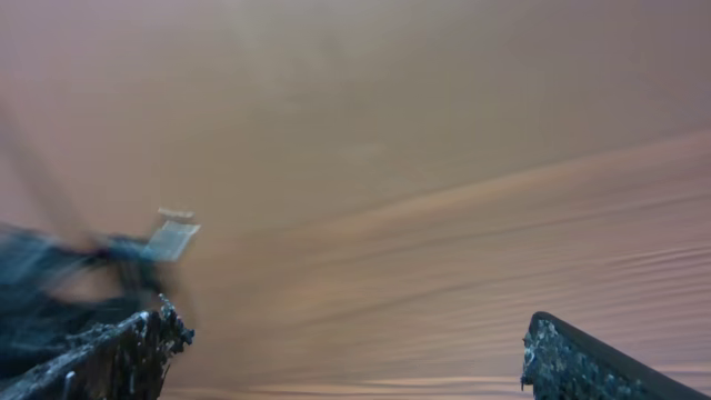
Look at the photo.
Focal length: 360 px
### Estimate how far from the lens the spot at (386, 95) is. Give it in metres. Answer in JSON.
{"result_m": 0.588}

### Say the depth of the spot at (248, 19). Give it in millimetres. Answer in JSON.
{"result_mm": 593}

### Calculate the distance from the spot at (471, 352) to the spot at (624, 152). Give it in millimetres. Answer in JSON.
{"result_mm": 396}

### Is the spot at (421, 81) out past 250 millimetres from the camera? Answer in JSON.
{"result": true}

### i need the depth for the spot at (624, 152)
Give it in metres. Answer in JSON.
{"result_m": 0.507}

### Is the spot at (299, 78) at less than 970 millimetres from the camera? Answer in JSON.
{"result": true}

